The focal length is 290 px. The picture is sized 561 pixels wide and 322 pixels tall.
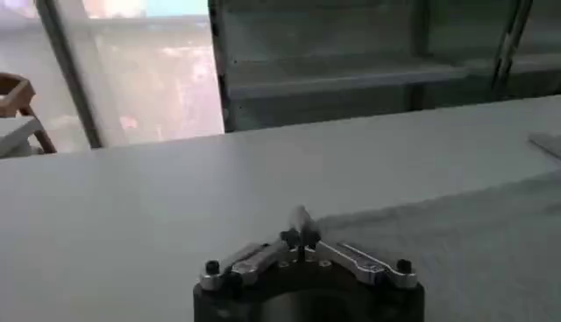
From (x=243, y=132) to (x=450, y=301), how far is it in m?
0.329

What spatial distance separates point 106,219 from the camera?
0.266 m

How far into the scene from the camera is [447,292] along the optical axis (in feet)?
0.612

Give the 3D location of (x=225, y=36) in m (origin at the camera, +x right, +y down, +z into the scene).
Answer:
(-0.233, -0.538, 1.205)

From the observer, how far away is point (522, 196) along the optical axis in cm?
27.5

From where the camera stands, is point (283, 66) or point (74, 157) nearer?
point (74, 157)

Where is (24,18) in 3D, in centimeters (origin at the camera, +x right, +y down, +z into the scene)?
(-112.1, -63.8, 126.0)

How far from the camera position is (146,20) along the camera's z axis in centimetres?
131.3

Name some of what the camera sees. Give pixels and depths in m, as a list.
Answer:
- grey cloth (457, 249): 0.219 m

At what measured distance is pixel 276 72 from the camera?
1.095 metres

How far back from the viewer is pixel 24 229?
25.6 centimetres

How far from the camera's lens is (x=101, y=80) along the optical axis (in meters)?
1.401

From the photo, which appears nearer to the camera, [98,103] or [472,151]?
[472,151]

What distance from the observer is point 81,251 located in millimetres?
230

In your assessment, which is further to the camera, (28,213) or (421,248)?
(28,213)

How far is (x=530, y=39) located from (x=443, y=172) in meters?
1.772

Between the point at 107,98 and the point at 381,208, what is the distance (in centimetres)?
156.9

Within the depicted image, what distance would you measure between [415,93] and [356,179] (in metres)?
1.308
